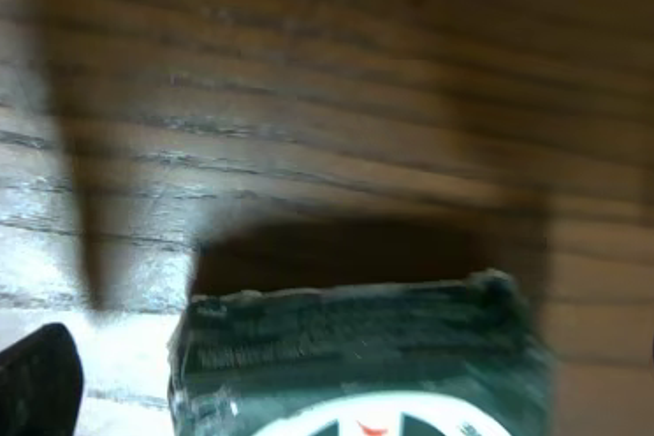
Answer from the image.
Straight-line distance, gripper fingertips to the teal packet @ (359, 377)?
8mm in a straight line.
